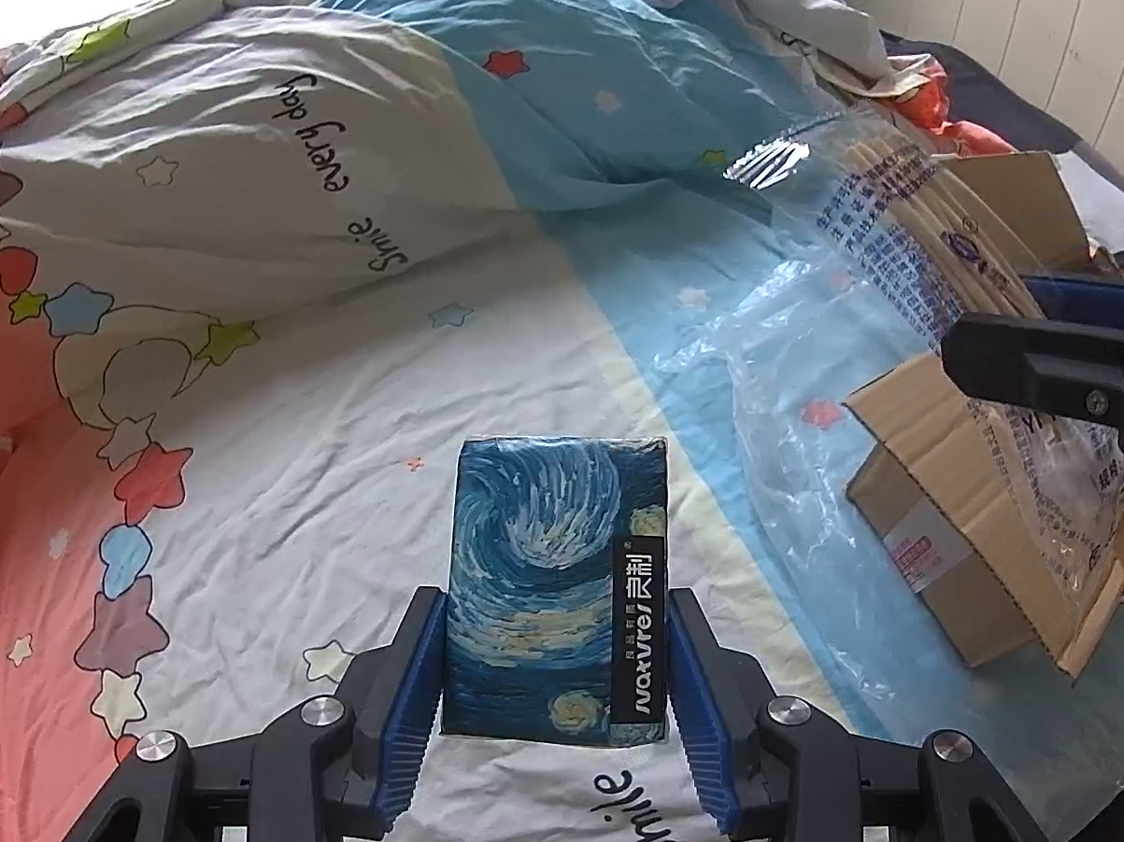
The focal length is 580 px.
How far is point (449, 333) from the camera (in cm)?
44.4
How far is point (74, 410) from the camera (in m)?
0.42
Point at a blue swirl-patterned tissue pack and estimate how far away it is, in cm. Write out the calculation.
Pixel: (561, 583)
Edge pixels: (447, 591), (665, 593)
Size in pixels = √((665 - 447)² + (593 - 591)²) = 218 px
Physical size ≈ 4.4 cm
Distance from the camera = focal length × physical size / size in pixels = 580 × 4.4 / 218 = 11.7 cm
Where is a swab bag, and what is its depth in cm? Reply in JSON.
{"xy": [902, 229], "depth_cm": 9.8}
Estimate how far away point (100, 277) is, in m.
0.35
